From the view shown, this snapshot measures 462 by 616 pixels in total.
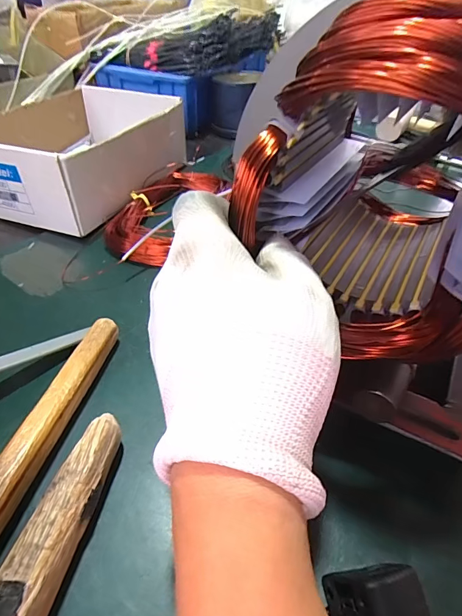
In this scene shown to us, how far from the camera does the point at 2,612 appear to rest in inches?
5.12

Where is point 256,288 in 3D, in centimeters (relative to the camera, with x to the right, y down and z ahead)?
(0.9, -0.7, 13.7)

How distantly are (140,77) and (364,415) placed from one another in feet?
2.098

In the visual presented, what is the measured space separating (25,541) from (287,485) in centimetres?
12.4

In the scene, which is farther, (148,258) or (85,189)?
(85,189)

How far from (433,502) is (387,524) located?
1.23 inches

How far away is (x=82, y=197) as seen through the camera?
42.7 cm

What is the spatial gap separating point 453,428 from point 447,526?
0.051 meters

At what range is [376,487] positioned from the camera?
201 mm

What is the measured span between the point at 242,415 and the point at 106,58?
0.723 m

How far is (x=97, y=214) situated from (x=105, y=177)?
4.6 cm

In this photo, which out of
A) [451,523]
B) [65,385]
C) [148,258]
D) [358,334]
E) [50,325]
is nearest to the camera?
[358,334]

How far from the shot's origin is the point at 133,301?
1.051 feet

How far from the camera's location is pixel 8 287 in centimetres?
32.8

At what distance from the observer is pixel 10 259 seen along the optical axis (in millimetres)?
359

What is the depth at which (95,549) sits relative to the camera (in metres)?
0.174

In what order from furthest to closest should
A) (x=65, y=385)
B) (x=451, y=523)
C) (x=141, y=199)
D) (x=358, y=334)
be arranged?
(x=141, y=199) > (x=65, y=385) > (x=451, y=523) > (x=358, y=334)

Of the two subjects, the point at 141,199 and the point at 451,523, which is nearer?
the point at 451,523

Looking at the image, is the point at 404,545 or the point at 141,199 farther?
the point at 141,199

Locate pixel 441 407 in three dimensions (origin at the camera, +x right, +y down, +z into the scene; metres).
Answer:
(0.119, 0.057, 0.209)

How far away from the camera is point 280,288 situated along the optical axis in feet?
0.454

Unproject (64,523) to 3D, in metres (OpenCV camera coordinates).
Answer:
(-0.076, 0.098, 0.159)

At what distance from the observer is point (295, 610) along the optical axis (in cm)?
9.0
